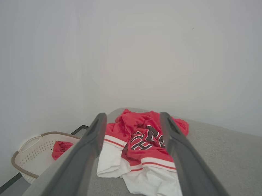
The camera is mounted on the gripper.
> Estimate the distance between the camera and point <160, 179>.
(A) 73.3 cm
(B) 42.3 cm
(C) 24.4 cm
(D) 127.2 cm
C
> Estimate the distance between the camera and the garment near <140, 147>.
(A) 29.2 cm
(B) 52.5 cm
A
> Estimate the distance between the camera and point <36, 86>.
(A) 103.0 cm
(B) 38.0 cm
(C) 62.6 cm
C
> Estimate the distance between the camera and point <19, 67>.
(A) 26.7 cm
(B) 110.8 cm
(C) 225.9 cm
(D) 54.4 cm
D
